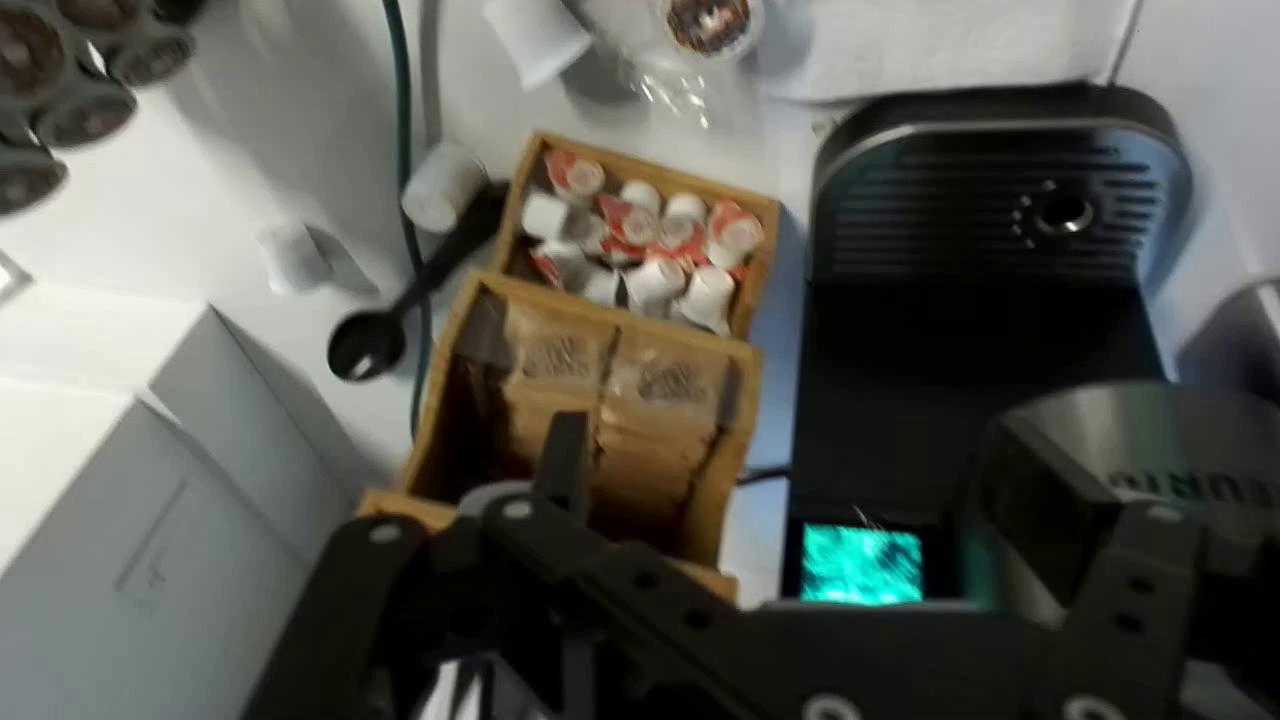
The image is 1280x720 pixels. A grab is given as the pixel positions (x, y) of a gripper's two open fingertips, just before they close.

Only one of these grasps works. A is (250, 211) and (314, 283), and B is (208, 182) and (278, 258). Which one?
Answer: A

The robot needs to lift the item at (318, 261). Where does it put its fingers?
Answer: [[249, 245], [338, 250]]

